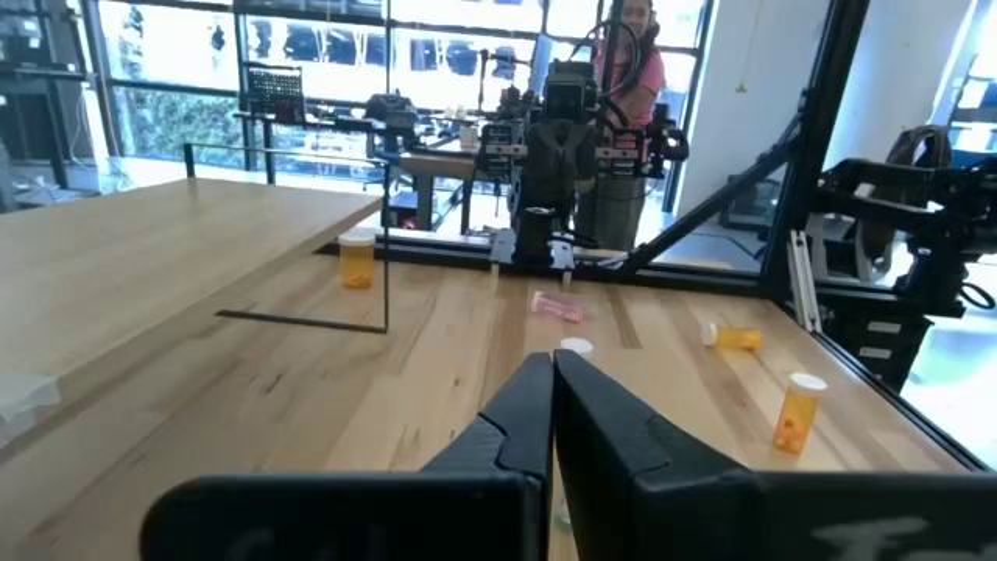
Operator: fingers -> the white cap at pixel (807,384): lateral, vertical, depth?
Robot: The fingertips need to go 22.2 cm right, 14.7 cm down and 24.0 cm forward.
